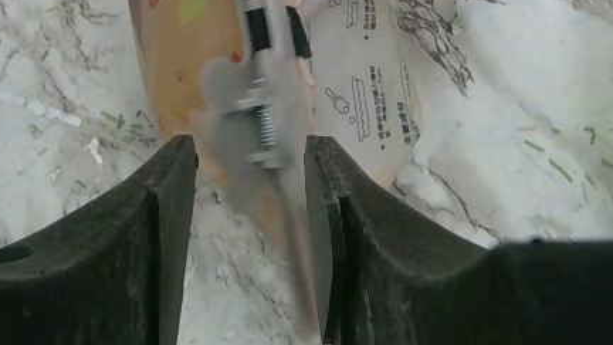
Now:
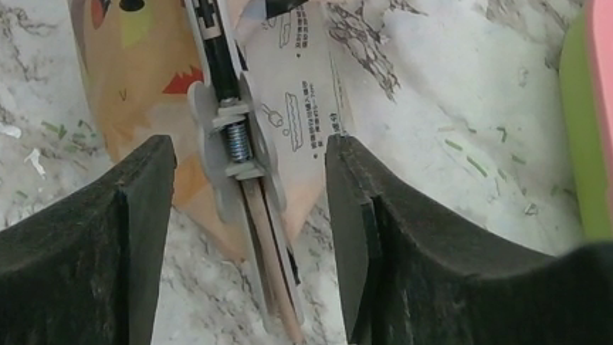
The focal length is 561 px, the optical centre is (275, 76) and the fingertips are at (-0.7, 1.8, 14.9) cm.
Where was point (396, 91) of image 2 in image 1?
[469, 86]
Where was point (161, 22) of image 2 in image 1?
out of view
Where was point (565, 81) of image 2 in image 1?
out of view
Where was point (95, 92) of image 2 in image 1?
[151, 74]
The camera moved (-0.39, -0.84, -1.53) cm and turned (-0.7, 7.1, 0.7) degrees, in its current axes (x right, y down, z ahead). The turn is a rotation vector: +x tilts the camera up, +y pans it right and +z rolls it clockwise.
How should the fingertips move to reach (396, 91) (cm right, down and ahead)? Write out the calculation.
Match in image 1: (469, 86)
Lens distortion: small
With the camera's turn undone = (469, 86) rotated by (0.7, -7.1, -0.7) degrees = (394, 77)
Parallax in y = 77 - 91 = -14 px
Pixels from centre = 77 - 76 = 1 px
Depth = (focal length * move down - pixels from centre * move ahead) / parallax = (561 * (-0.84) - 1 * (-1.53)) / (-14) = (-471.24 - (-1.53)) / (-14) = -469.71 / (-14) = 33.6 cm
Right of the camera = (x - centre x) * depth / focal length = (396 - 275) * 33.6 / 561 = 7.2 cm
Down from the camera = (y - centre y) * depth / focal length = (91 - 76) * 33.6 / 561 = 0.9 cm
From the fingertips = (right, down, depth) - fingertips = (7.2, 0.9, 33.6) - (-0.7, 1.8, 14.9) = (7.9, -0.9, 18.7) cm
Between the fingers? no
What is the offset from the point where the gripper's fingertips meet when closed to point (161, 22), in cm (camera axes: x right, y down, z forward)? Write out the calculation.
Match in image 1: out of view, so can't triangulate
Depth: about 21.3 cm
Right of the camera = (x - centre x) * depth / focal length = (161 - 275) * 21.3 / 561 = -4.3 cm
Down from the camera = (y - centre y) * depth / focal length = (22 - 76) * 21.3 / 561 = -2.1 cm
From the fingertips = (right, down, depth) - fingertips = (-4.3, -2.1, 21.3) - (-0.7, 1.8, 14.9) = (-3.6, -3.9, 6.4) cm
Between the fingers? no
